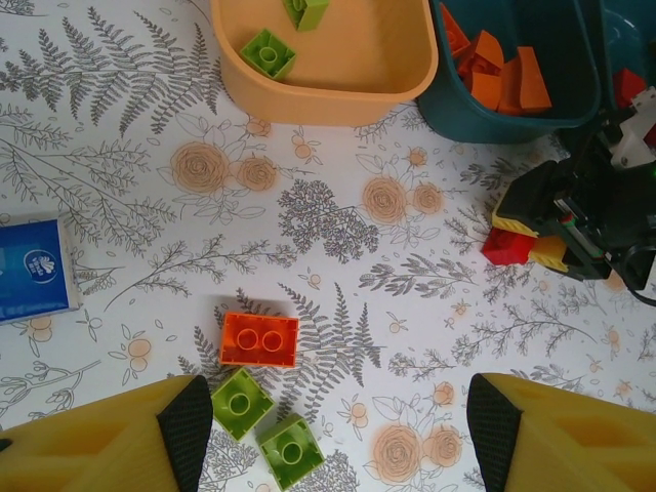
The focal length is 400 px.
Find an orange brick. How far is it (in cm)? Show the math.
Location: (258, 339)
Opposite edges: (222, 337), (296, 343)
Size in the image = √((296 - 222)² + (343 - 337)²) = 74 px
Physical size ≈ 4.8 cm
Depth = focal length · physical size / size in the image = 400 · 4.8 / 74 = 25.9 cm
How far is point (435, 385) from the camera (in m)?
0.311
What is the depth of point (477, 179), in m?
0.370
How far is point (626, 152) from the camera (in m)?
0.290
